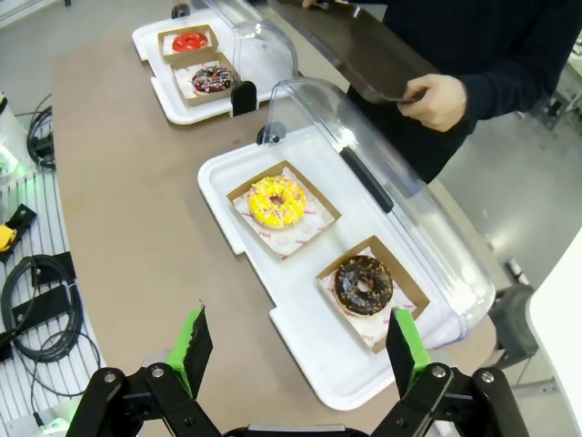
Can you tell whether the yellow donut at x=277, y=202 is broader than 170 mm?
No
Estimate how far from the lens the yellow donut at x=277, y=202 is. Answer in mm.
543
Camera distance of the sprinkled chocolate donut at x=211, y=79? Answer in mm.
634
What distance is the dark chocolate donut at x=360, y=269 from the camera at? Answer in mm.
483
